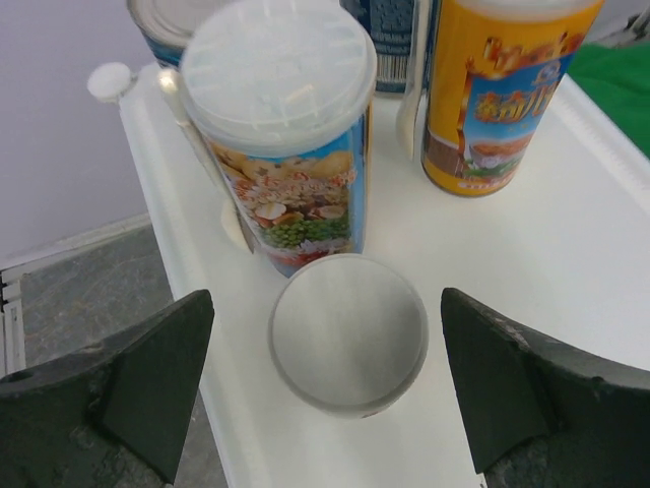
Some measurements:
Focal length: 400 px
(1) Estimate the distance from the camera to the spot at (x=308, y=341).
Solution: About 16 cm.
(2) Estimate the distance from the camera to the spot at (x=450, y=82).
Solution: About 18 cm.
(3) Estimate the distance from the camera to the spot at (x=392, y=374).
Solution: About 15 cm.
